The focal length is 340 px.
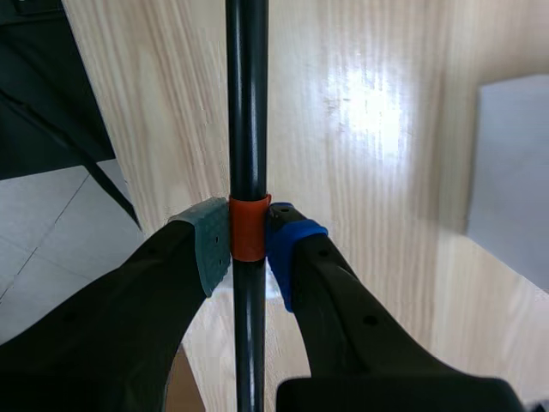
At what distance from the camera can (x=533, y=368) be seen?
33.2 centimetres

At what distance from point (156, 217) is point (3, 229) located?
88.5 cm

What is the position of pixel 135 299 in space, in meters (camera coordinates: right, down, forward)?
(-0.030, 0.020, 0.070)

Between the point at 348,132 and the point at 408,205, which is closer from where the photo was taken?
the point at 348,132

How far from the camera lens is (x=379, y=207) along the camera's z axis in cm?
22.8

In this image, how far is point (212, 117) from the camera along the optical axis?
187 mm

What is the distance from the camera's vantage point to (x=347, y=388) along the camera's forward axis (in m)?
0.04

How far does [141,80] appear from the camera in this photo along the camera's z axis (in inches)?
6.80

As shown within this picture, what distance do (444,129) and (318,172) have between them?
8.7cm

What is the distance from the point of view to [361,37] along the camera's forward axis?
0.18m

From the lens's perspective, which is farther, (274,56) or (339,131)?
(339,131)

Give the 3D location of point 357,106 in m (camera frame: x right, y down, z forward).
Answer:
(0.046, -0.058, 0.198)

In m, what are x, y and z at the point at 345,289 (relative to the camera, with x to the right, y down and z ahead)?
(0.015, 0.019, 0.075)

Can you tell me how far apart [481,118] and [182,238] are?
0.665 ft

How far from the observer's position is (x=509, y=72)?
0.21 meters

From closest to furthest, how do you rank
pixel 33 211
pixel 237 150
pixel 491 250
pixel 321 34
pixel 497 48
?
pixel 237 150, pixel 321 34, pixel 497 48, pixel 491 250, pixel 33 211

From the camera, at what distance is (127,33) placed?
0.16 m

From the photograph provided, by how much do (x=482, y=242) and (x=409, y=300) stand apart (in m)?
0.07

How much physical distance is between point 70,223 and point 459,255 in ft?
2.98

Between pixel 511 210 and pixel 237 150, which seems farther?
pixel 511 210

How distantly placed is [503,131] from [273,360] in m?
0.23

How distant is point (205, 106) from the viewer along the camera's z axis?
184 mm

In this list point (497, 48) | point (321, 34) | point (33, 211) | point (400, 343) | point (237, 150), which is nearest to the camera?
point (400, 343)
